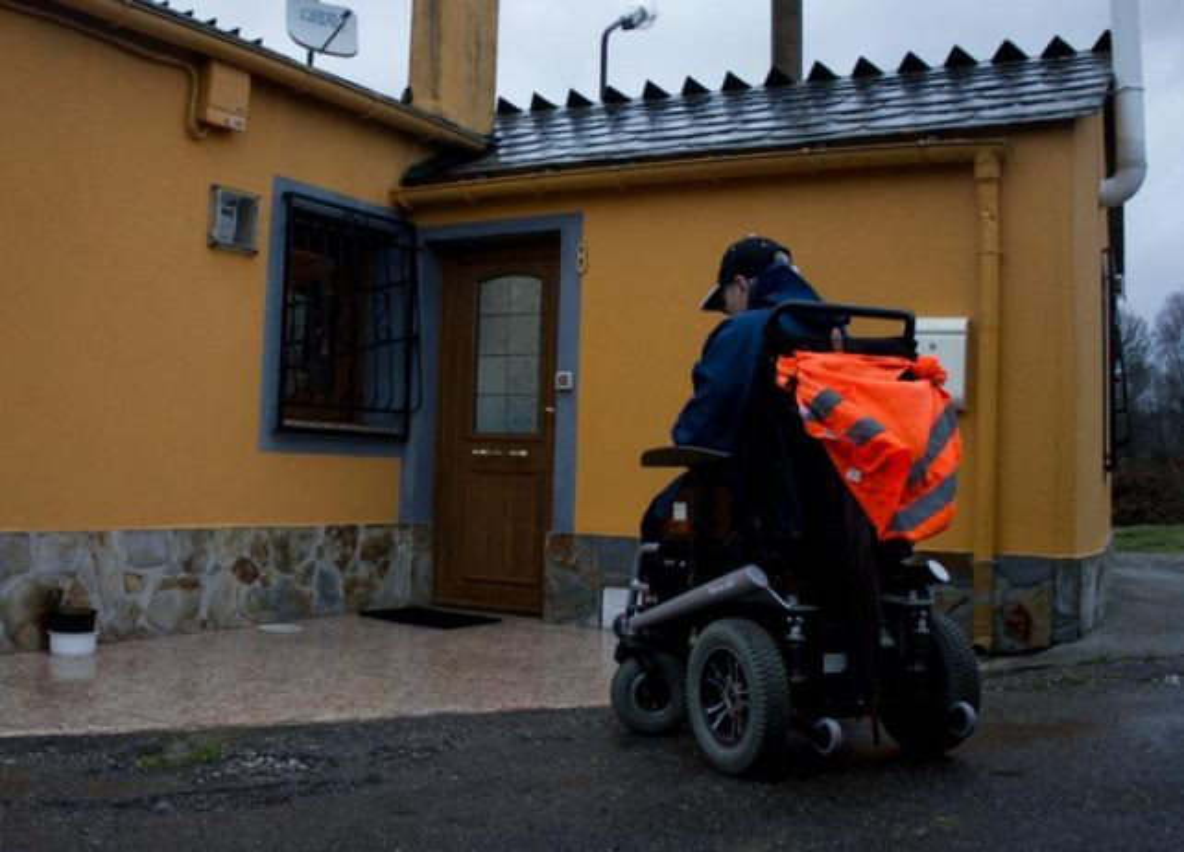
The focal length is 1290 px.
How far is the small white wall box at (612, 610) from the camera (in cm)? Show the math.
Edges: (612, 586), (610, 629)
Physical size ≈ 26.3 cm
Size in pixels = sqrt((612 - 610)^2 + (629 - 586)^2) = 43 px
Depth = focal length * physical size / size in pixels = 1290 * 26.3 / 43 = 789.0 cm
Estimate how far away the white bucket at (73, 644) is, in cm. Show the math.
Edges: (48, 643), (97, 643)
Physical size ≈ 23.9 cm
Size in pixels = 97 - 48 = 49 px
Depth = focal length * physical size / size in pixels = 1290 * 23.9 / 49 = 629.2 cm
